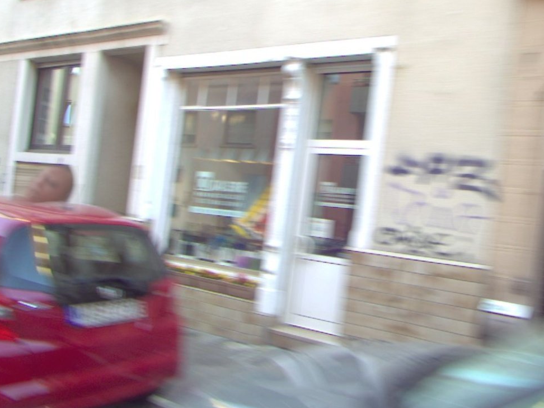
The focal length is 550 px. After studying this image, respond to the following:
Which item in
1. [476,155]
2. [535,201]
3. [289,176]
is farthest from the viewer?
[289,176]

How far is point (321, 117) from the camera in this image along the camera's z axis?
7.05 m

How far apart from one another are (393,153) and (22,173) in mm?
7285

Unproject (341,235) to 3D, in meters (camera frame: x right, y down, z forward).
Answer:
(1.44, 0.63, 11.20)

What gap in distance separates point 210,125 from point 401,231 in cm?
457

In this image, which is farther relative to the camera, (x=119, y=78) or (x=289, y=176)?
(x=119, y=78)

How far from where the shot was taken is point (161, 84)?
825cm

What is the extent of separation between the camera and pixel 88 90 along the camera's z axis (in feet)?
30.5

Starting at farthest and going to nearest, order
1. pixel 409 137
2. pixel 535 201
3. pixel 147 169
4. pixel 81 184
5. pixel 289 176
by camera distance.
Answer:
pixel 81 184
pixel 147 169
pixel 289 176
pixel 409 137
pixel 535 201

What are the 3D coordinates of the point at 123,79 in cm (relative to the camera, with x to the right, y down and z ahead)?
(-235, -193, 960)

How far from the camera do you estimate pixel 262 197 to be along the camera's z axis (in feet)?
28.3

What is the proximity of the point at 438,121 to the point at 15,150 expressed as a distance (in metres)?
7.98

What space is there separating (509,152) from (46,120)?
8.67m

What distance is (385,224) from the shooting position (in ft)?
18.7

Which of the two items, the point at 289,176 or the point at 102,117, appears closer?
the point at 289,176

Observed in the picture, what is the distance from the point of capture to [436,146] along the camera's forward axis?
5427mm

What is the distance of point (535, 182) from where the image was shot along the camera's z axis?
4773mm

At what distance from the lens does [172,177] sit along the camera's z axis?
821cm

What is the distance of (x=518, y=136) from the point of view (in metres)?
4.93

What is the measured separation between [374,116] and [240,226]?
3.33 meters

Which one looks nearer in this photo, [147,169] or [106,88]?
[147,169]

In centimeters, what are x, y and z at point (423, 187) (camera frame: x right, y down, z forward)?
(155, -17, 548)

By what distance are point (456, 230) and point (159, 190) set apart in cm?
451
